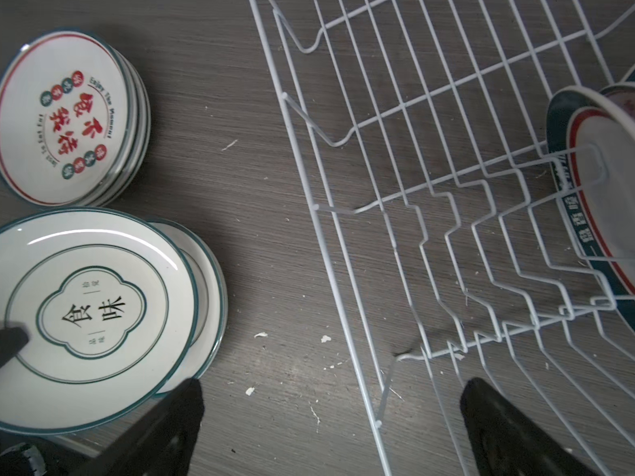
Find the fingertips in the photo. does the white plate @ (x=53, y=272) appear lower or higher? higher
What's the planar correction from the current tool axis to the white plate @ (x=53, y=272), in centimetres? left by 28.6, down by 6.4
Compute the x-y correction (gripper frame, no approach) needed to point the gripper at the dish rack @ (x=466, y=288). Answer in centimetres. right by 13.0, down by 8.1
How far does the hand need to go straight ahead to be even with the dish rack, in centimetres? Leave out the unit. 16.5
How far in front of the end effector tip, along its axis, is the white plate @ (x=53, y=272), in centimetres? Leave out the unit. 16.3
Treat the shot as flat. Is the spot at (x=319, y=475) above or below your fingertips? below
